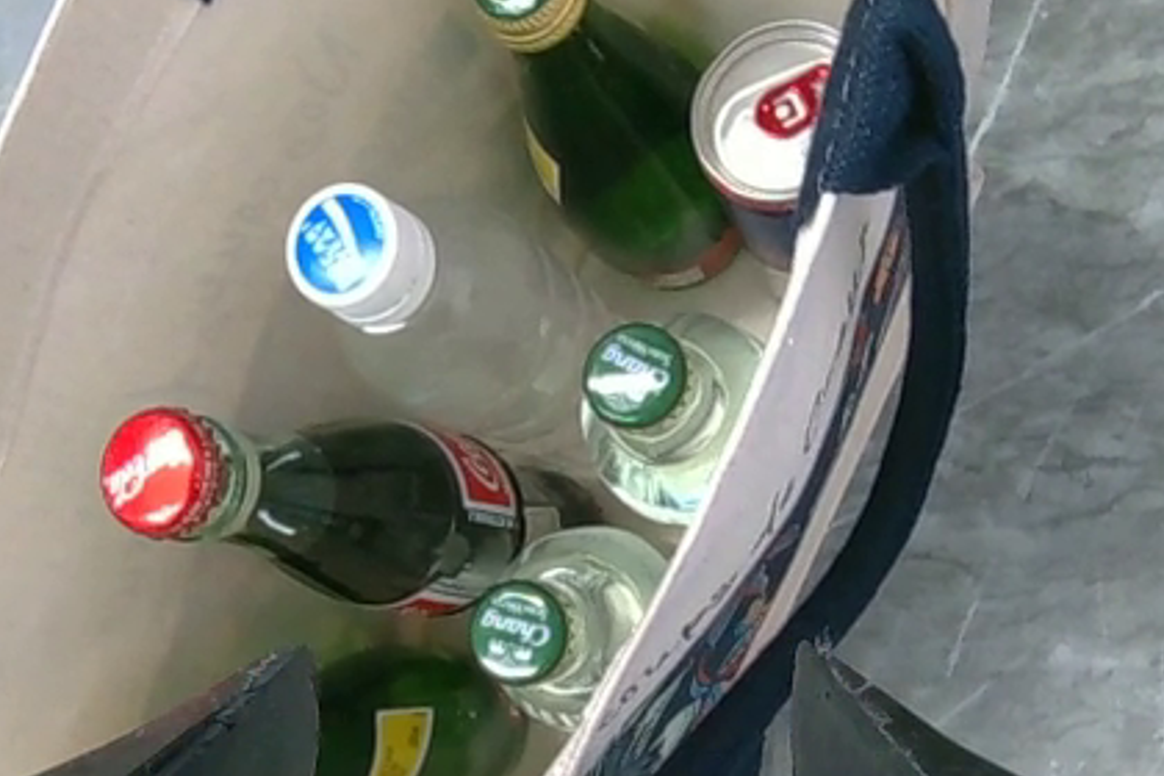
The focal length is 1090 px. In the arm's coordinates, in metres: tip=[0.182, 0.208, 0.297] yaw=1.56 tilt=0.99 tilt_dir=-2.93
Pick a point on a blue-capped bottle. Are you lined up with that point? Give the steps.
Blue-capped bottle: pixel (469, 325)
Going straight down, the gripper lands at: (628, 667)
Gap right in the picture ≈ -0.070 m
Gap up in the picture ≈ 0.086 m
Picture right, in the arm's axes = (cos(yaw), sin(yaw)) = (cos(1.56), sin(1.56)) = (0.011, 1.000)
Picture up, in the arm's axes = (-sin(yaw), cos(yaw)) = (-1.000, 0.011)
Move = gap right × picture right + gap up × picture up = -0.070 × (0.011, 1.000) + 0.086 × (-1.000, 0.011) = (-0.087, -0.069) m
Goal = tip + move = (0.182, 0.208) + (-0.087, -0.069) = (0.095, 0.139) m
Distance to move = √((-0.087)² + (-0.069)²) = 0.111 m
Lined up (within 0.02 m)? 0.111 ≥ 0.02, so no
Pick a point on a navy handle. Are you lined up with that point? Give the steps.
Navy handle: pixel (888, 134)
Going straight down, the gripper lands at: (628, 667)
Gap right in the picture ≈ 0.044 m
Gap up in the picture ≈ 0.084 m
Picture right, in the arm's axes = (cos(yaw), sin(yaw)) = (cos(1.56), sin(1.56)) = (0.011, 1.000)
Picture up, in the arm's axes = (-sin(yaw), cos(yaw)) = (-1.000, 0.011)
Move = gap right × picture right + gap up × picture up = 0.044 × (0.011, 1.000) + 0.084 × (-1.000, 0.011) = (-0.084, 0.045) m
Goal = tip + move = (0.182, 0.208) + (-0.084, 0.045) = (0.098, 0.253) m
Distance to move = √((-0.084)² + 0.045²) = 0.095 m
Lined up (within 0.02 m)? 0.095 ≥ 0.02, so no
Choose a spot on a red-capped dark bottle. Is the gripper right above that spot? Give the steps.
Red-capped dark bottle: pixel (389, 514)
Going straight down, the gripper lands at: (628, 667)
Gap right in the picture ≈ -0.091 m
Gap up in the picture ≈ 0.036 m
Picture right, in the arm's axes = (cos(yaw), sin(yaw)) = (cos(1.56), sin(1.56)) = (0.011, 1.000)
Picture up, in the arm's axes = (-sin(yaw), cos(yaw)) = (-1.000, 0.011)
Move = gap right × picture right + gap up × picture up = -0.091 × (0.011, 1.000) + 0.036 × (-1.000, 0.011) = (-0.037, -0.091) m
Goal = tip + move = (0.182, 0.208) + (-0.037, -0.091) = (0.145, 0.117) m
Distance to move = √((-0.037)² + (-0.091)²) = 0.098 m
Lined up (within 0.02 m)? 0.098 ≥ 0.02, so no
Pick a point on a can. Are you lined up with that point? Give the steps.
Can: pixel (760, 92)
Going straight down, the gripper lands at: (628, 667)
Gap right in the picture ≈ 0.002 m
Gap up in the picture ≈ 0.156 m
Picture right, in the arm's axes = (cos(yaw), sin(yaw)) = (cos(1.56), sin(1.56)) = (0.011, 1.000)
Picture up, in the arm's axes = (-sin(yaw), cos(yaw)) = (-1.000, 0.011)
Move = gap right × picture right + gap up × picture up = 0.002 × (0.011, 1.000) + 0.156 × (-1.000, 0.011) = (-0.156, 0.004) m
Goal = tip + move = (0.182, 0.208) + (-0.156, 0.004) = (0.026, 0.212) m
Distance to move = √((-0.156)² + 0.004²) = 0.156 m
Lined up (within 0.02 m)? 0.156 ≥ 0.02, so no
